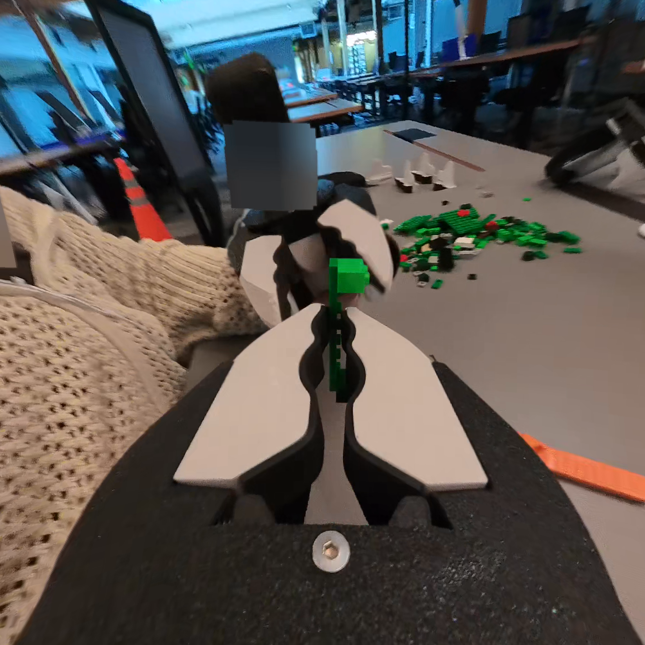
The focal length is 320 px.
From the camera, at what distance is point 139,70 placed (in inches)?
24.57

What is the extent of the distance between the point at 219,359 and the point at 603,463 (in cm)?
31.8

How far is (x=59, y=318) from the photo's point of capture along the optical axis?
227 millimetres

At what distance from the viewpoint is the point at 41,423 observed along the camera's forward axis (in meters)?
0.182

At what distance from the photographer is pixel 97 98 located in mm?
4544

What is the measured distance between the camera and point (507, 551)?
1.99 inches

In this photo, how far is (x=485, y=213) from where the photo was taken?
19.54 inches

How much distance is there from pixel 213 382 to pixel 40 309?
8.38 inches

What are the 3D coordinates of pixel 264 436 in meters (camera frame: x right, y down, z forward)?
(-0.013, 0.026, 0.072)

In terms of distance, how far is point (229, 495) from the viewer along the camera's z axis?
0.061 metres

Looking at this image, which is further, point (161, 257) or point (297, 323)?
point (161, 257)

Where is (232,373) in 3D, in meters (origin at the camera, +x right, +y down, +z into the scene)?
(-0.025, 0.015, 0.091)

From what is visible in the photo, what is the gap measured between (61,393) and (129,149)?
400.3 centimetres

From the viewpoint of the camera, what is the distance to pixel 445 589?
0.043m

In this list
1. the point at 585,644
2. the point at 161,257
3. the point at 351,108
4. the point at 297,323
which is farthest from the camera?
the point at 351,108

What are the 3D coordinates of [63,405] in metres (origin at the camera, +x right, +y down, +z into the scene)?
(-0.159, 0.052, 0.198)

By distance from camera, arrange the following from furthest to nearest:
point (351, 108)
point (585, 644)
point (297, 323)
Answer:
point (351, 108)
point (297, 323)
point (585, 644)

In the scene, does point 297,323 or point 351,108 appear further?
point 351,108

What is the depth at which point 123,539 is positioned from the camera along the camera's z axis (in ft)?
0.177

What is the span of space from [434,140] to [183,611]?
4.414 ft

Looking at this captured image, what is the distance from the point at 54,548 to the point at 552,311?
40.9 cm

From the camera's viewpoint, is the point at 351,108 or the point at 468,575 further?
the point at 351,108

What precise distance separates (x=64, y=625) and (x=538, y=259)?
454mm
